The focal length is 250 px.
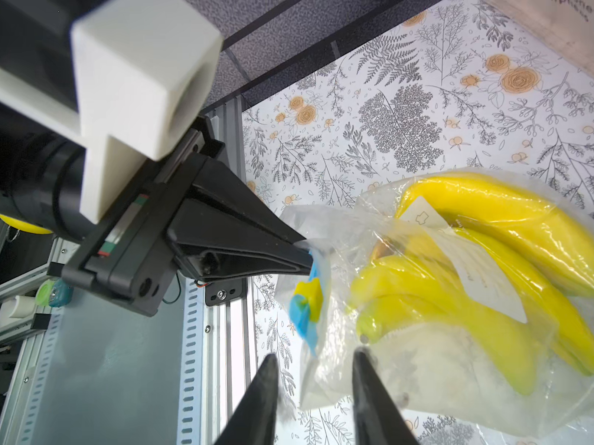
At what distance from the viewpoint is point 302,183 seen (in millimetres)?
402

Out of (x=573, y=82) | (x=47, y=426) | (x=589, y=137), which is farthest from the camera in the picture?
(x=47, y=426)

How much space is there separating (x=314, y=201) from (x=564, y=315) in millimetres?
283

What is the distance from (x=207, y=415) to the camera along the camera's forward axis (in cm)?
33.3

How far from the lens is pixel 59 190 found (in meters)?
0.131

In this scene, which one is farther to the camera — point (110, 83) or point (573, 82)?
point (573, 82)

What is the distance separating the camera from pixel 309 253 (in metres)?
0.143

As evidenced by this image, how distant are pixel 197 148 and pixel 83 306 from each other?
0.568 metres

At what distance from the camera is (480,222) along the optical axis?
8.10 inches

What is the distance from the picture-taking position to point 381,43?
17.25 inches

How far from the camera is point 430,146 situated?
33.1 cm

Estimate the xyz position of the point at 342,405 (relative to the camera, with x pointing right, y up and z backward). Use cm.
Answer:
(5.0, -18.7, -26.9)

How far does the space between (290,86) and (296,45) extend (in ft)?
0.238

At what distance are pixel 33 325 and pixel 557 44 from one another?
0.981 metres

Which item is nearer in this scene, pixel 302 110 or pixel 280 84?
pixel 302 110

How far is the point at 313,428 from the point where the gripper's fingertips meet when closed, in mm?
242

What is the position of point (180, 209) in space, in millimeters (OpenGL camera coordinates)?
(-54, 6, -120)

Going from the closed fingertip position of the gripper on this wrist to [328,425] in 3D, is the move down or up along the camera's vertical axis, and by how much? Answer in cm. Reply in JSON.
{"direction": "down", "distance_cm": 15.5}

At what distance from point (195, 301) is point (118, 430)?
20.1 cm

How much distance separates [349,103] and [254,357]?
394 mm

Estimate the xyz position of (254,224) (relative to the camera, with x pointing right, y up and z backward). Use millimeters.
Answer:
(-22, -1, -135)

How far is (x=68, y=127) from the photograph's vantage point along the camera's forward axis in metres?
0.075

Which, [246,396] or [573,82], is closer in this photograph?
[246,396]

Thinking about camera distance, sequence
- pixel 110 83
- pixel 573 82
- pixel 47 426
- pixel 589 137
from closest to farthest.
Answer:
pixel 110 83 → pixel 589 137 → pixel 573 82 → pixel 47 426

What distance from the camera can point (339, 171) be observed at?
0.380m

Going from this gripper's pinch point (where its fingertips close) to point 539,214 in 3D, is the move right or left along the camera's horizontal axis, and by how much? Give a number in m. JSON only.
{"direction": "right", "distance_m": 0.181}

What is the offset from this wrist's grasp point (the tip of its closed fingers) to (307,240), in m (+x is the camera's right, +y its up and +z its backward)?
(0.001, 0.041, -0.051)
